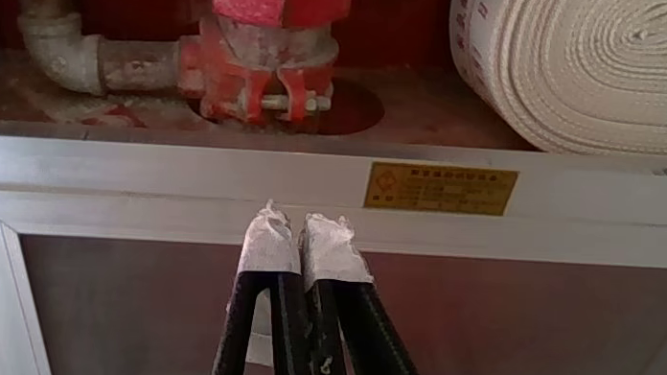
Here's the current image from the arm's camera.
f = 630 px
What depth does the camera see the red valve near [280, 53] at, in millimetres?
389 millimetres from the camera.

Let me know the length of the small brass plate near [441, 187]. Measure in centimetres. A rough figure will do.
9 centimetres.

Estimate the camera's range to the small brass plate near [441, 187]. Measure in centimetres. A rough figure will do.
Looks like 39 centimetres.

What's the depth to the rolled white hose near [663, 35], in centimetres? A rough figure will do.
Estimated at 37 centimetres.

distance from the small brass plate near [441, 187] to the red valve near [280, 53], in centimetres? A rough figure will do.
~13 centimetres

